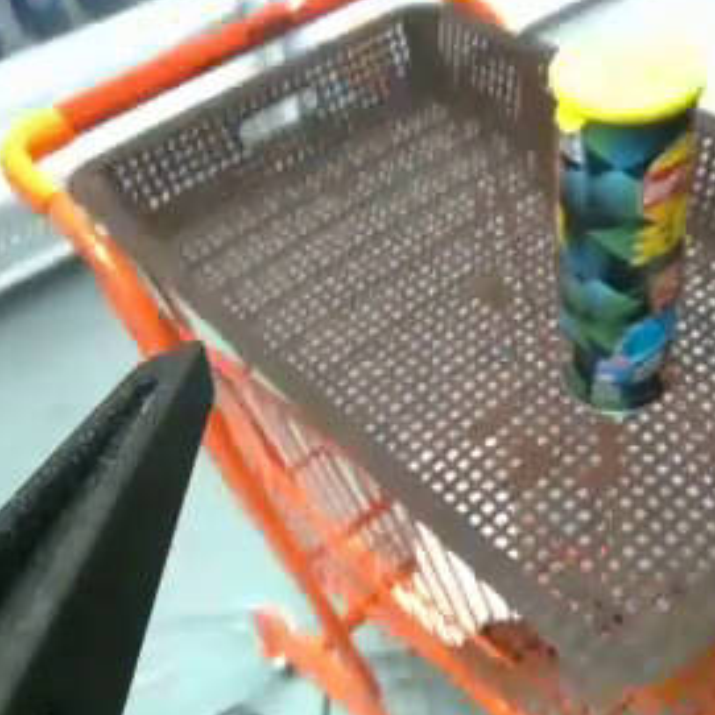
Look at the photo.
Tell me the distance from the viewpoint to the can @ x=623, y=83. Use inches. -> The camera is 15.0in from the can @ x=623, y=83.
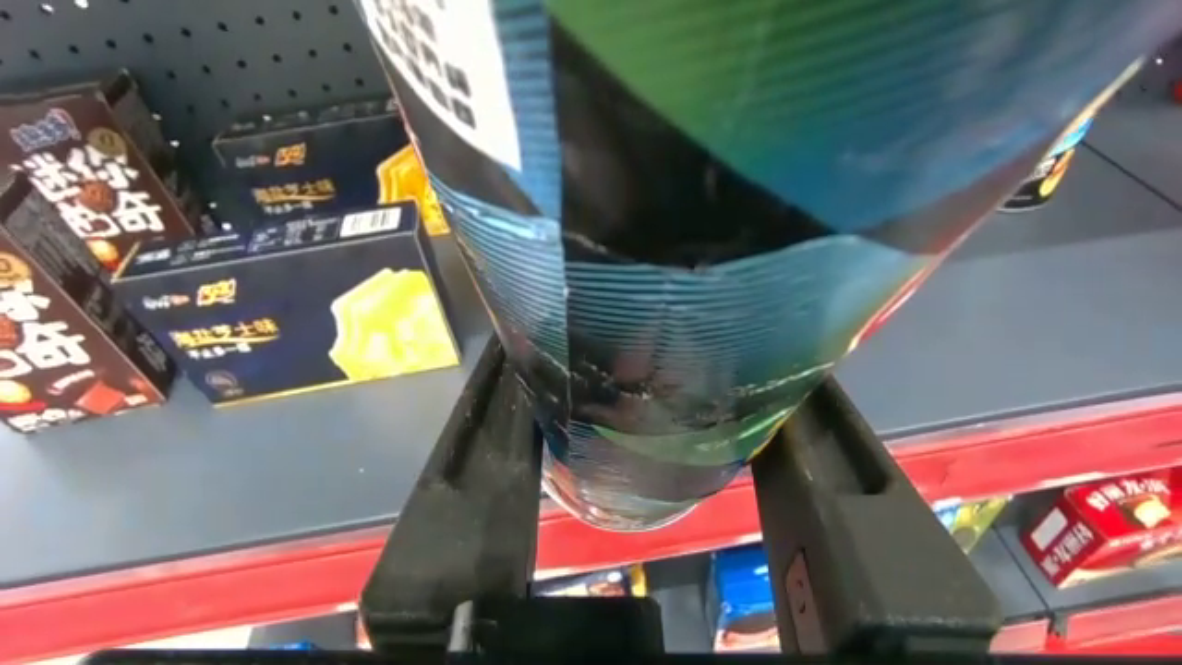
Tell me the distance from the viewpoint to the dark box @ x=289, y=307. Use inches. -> The camera is 13.0in from the dark box @ x=289, y=307.
